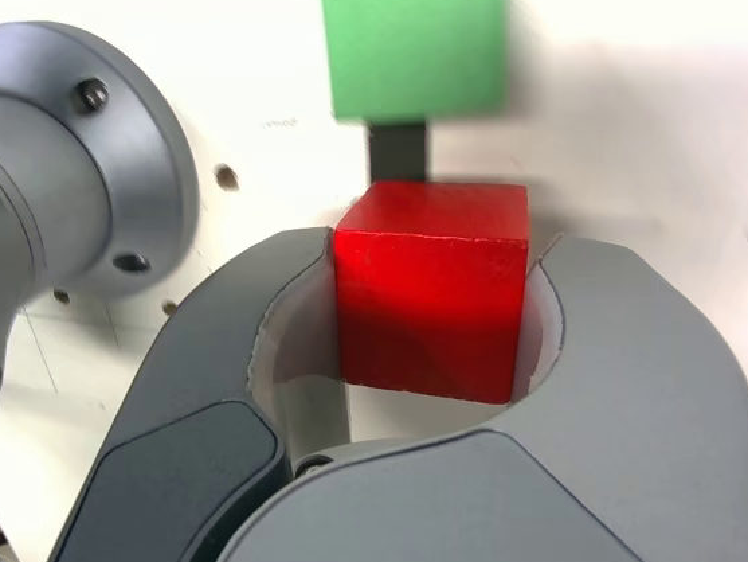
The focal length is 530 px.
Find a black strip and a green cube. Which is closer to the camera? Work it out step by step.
Black strip: pixel (399, 153), depth ≈ 16.7 cm
Green cube: pixel (412, 36), depth ≈ 11.3 cm
Depths: 11.3 < 16.7
Closer to the camera: green cube
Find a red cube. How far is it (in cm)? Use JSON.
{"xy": [433, 289], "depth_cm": 10.9}
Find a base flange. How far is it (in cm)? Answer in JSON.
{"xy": [70, 180], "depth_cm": 16.3}
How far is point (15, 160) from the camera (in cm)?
14.8
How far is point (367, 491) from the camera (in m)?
0.06
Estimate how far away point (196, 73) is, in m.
0.17
